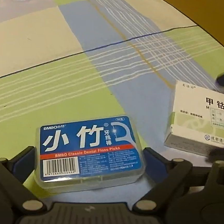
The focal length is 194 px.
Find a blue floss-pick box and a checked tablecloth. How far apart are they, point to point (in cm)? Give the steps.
Blue floss-pick box: at (89, 147), depth ≈ 13.3 cm
Checked tablecloth: at (48, 46), depth ≈ 27.7 cm
Difference across the image ≈ 13.2 cm
Depth difference = 27.7 - 13.3 = 14.4 cm
Distance = √(difference across the image² + depth difference²) = √(13.2² + 14.4²) = 19.5 cm
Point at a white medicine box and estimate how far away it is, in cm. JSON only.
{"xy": [213, 119], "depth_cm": 16.0}
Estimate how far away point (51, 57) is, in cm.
26.1
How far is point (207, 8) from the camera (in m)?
0.27
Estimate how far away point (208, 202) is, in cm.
5.4
